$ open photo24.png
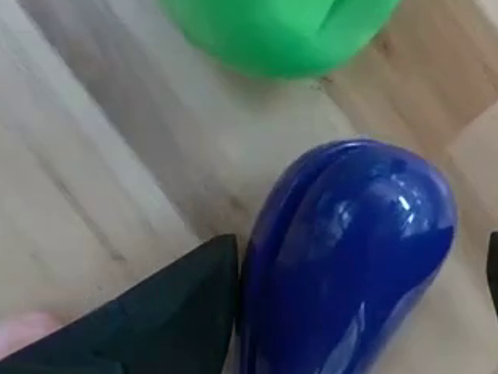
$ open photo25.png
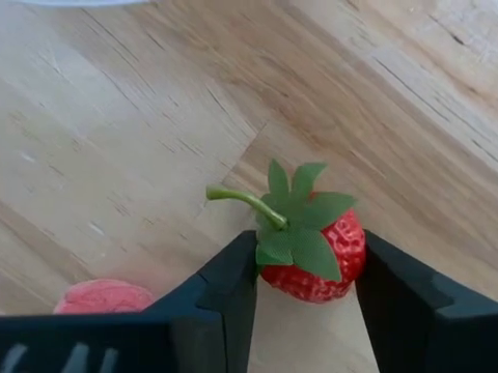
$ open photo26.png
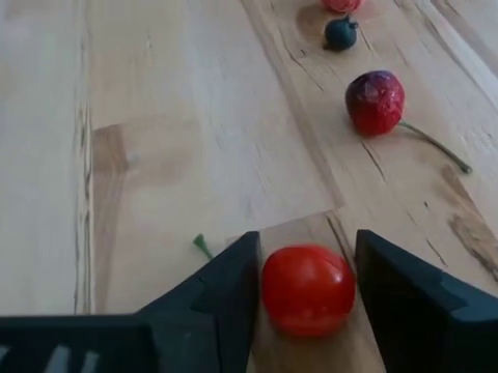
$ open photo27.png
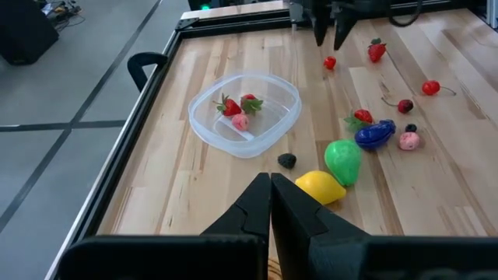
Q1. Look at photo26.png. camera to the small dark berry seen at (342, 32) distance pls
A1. The small dark berry seen at (342, 32) has a depth from the camera of 15.1 centimeters.

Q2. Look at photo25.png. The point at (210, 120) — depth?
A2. Measured from the camera, the point at (210, 120) is 11.2 centimeters away.

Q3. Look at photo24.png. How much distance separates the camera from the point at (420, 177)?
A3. The point at (420, 177) lies at roughly 9.0 centimeters from the camera.

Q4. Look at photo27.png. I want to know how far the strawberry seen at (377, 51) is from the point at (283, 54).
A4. A string stretched from the strawberry seen at (377, 51) to the point at (283, 54) would measure 20.6 centimeters.

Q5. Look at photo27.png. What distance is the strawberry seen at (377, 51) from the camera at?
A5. The distance from the camera to the strawberry seen at (377, 51) is 52.1 centimeters.

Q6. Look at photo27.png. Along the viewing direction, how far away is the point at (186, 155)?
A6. Looking through the camera, the point at (186, 155) is about 43.5 centimeters away.

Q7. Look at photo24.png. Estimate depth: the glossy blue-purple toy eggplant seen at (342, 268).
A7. The glossy blue-purple toy eggplant seen at (342, 268) sits 8.8 centimeters from the camera.

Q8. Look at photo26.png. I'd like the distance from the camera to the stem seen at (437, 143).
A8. From where the picture was taken, the stem seen at (437, 143) is about 12.5 centimeters away.

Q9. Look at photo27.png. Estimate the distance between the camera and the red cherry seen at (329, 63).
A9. The depth of the red cherry seen at (329, 63) is 52.9 centimeters.

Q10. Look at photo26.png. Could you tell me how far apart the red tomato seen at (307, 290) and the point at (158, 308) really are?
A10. The real-world distance between the red tomato seen at (307, 290) and the point at (158, 308) is approximately 4.3 centimeters.

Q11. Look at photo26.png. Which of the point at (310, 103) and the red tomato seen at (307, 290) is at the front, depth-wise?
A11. In the comparison between the point at (310, 103) and the red tomato seen at (307, 290), the closer to the camera is the red tomato seen at (307, 290).

